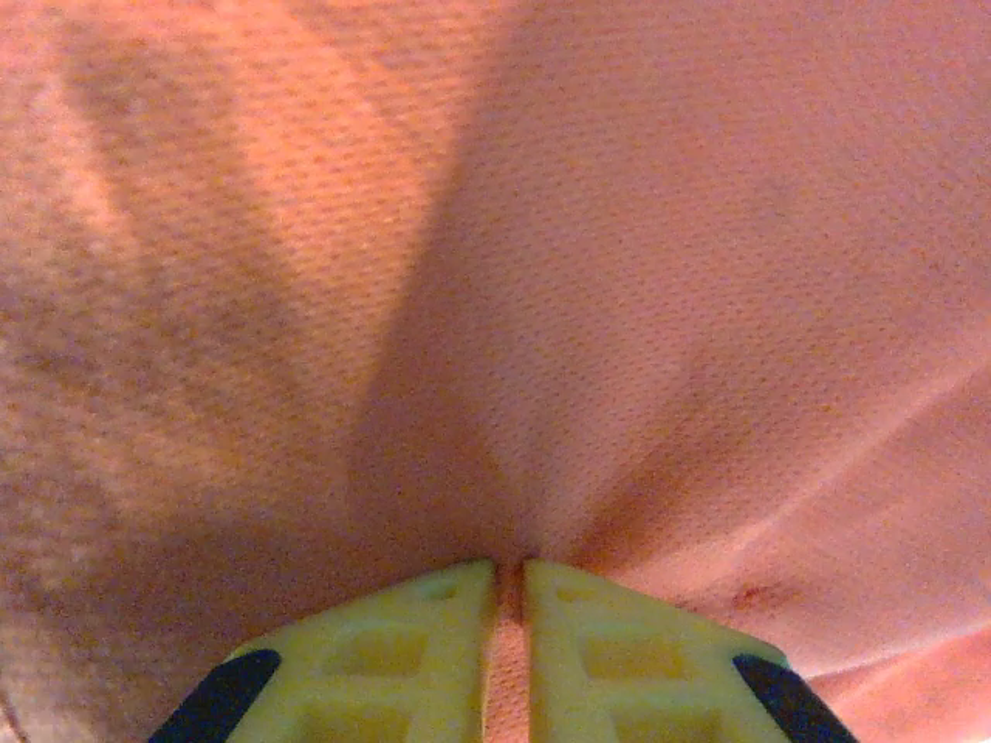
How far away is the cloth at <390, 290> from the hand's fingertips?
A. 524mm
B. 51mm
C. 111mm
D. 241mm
B
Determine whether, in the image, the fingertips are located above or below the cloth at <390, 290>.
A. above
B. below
B
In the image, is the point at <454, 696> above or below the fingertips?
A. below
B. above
A
